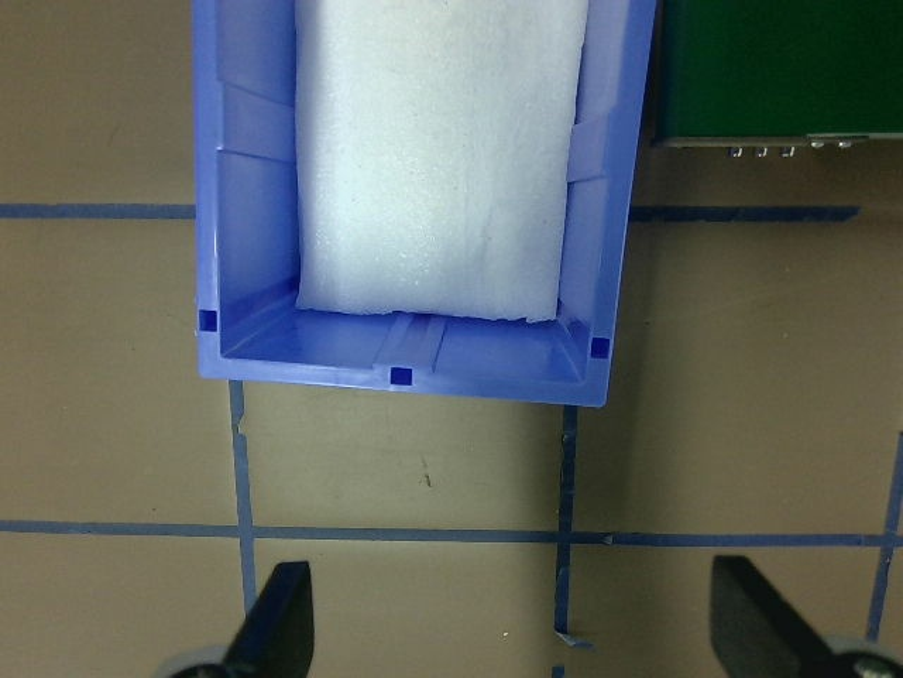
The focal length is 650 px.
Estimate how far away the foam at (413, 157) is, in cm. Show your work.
Physical size ~ 15.9 cm
Edge pixels: (297, 156), (565, 160)
Apparent size = sqrt((565 - 297)**2 + (160 - 156)**2) = 268 px
Depth = focal length * physical size / apparent size = 650 * 15.9 / 268 = 38.6 cm
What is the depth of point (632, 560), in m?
0.49
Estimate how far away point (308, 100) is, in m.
0.38
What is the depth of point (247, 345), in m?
0.34
